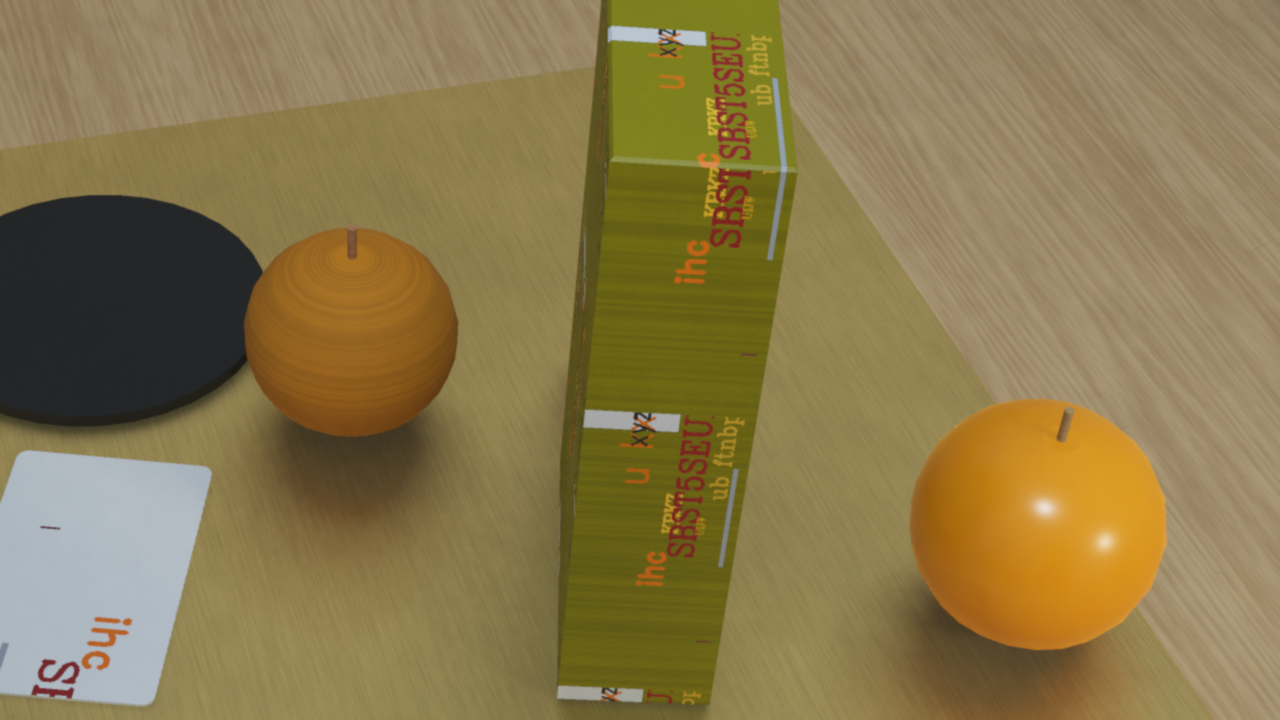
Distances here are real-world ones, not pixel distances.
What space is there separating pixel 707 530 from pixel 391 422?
12.5 cm

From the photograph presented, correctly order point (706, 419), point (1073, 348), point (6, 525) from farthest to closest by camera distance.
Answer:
point (1073, 348) → point (6, 525) → point (706, 419)

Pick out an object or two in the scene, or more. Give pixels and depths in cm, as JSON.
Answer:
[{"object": "box", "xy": [669, 339], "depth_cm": 51.2}]

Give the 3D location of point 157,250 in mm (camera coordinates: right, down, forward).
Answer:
(-148, -33, 707)

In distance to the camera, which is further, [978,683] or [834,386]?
[834,386]

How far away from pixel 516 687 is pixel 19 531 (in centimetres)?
14.2

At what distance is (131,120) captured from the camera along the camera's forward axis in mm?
1784

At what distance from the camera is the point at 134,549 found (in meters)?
0.619

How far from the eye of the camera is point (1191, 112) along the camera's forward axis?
6.294ft

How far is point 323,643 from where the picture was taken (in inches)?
23.66

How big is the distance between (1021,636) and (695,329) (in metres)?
0.145

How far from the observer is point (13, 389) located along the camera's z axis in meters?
0.656

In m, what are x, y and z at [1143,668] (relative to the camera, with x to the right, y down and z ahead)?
(0.135, 0.083, 0.619)

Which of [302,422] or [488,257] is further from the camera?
[488,257]

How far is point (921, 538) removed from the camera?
603mm

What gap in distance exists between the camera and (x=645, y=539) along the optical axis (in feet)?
1.819

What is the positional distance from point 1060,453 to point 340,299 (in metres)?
0.195

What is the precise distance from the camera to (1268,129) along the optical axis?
75.18 inches
